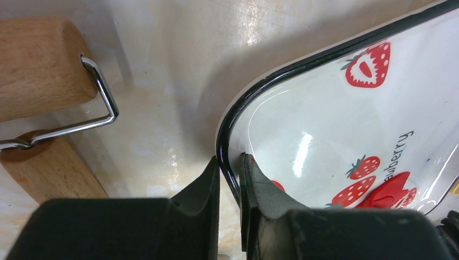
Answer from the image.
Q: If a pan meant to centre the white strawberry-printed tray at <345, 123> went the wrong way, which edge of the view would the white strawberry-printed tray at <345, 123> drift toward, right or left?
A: right
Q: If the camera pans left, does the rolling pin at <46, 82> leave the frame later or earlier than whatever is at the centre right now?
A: later
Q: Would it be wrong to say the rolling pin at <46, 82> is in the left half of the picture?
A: no
